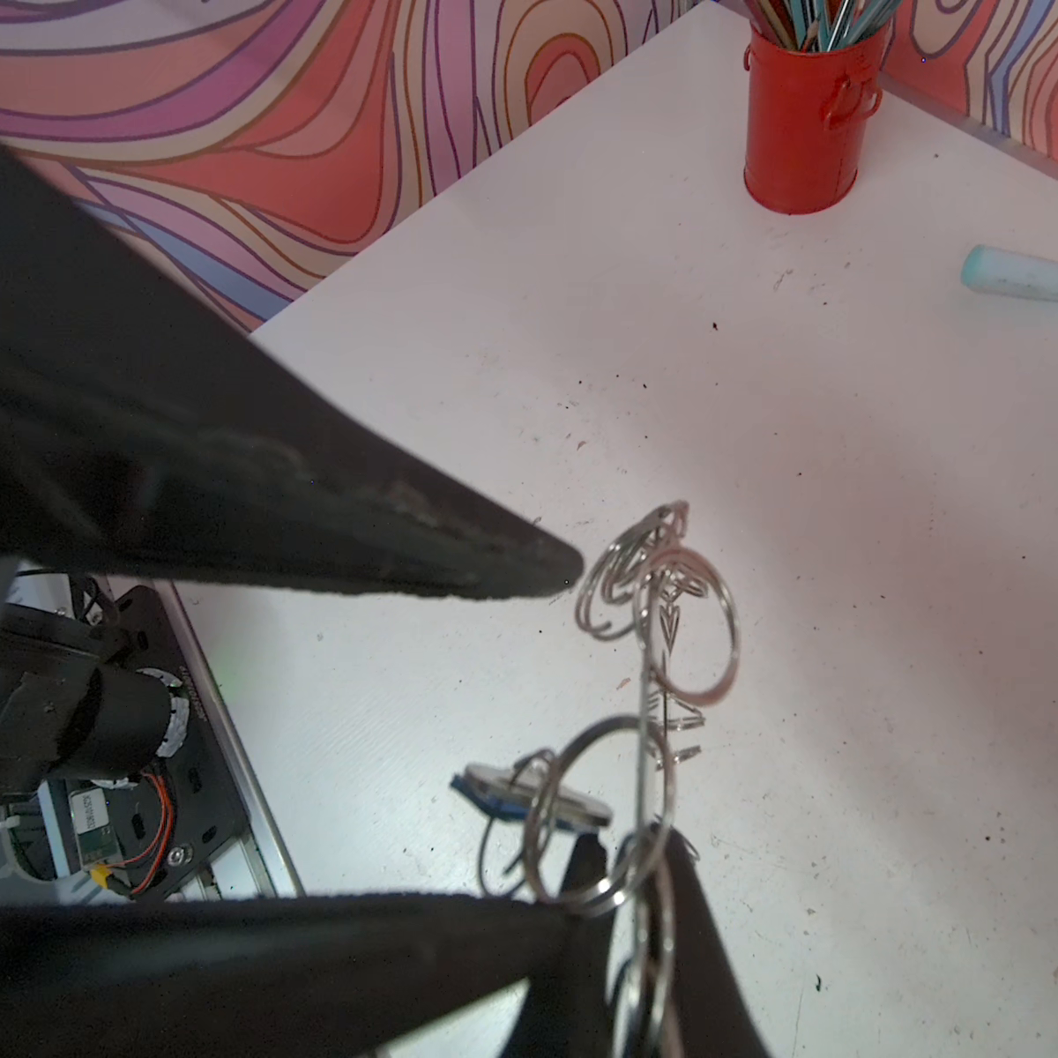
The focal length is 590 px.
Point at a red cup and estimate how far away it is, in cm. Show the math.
Pixel: (816, 93)
Opposite edges: (748, 120), (865, 120)
Size in the image = 865 - 748 = 117 px
Actual size ≈ 8.3 cm
Distance = focal length · actual size / size in the image = 590 · 8.3 / 117 = 41.9 cm
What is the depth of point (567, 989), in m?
0.063
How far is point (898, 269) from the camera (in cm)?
45.0
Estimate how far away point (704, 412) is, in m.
0.428
